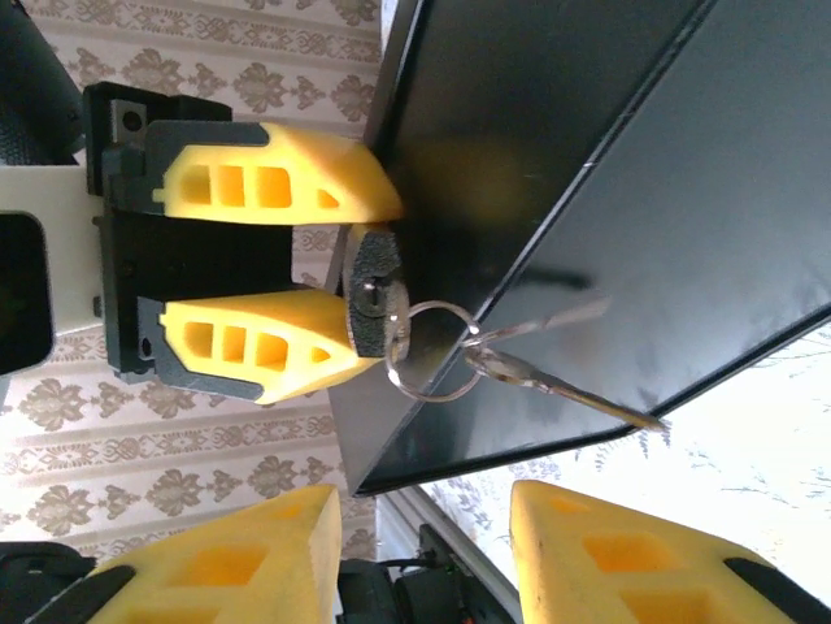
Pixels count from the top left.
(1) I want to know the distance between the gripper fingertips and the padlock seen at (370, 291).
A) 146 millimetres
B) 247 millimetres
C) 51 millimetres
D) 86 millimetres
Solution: C) 51 millimetres
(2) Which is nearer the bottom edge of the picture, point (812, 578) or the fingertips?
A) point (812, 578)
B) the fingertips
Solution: A) point (812, 578)
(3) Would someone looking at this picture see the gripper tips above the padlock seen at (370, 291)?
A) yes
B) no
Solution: B) no
